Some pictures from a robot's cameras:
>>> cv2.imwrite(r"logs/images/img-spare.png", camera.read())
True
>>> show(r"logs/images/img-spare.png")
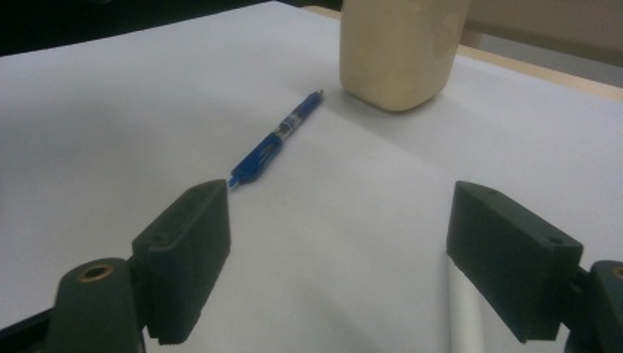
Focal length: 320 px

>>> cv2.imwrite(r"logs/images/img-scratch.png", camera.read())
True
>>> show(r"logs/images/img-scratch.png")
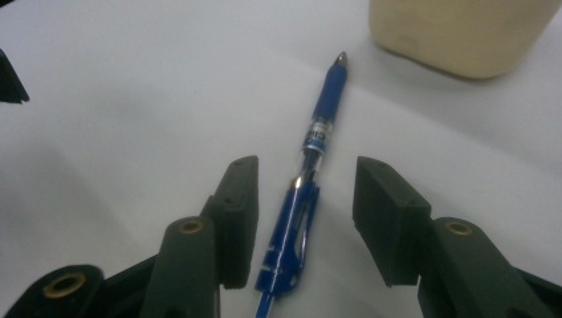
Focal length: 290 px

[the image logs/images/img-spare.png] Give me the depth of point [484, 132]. about 263 mm
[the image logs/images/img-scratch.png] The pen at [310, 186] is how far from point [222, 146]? about 58 mm
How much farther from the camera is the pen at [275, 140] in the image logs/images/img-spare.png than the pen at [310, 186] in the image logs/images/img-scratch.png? 115 mm
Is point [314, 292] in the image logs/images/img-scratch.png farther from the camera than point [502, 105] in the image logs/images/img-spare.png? no
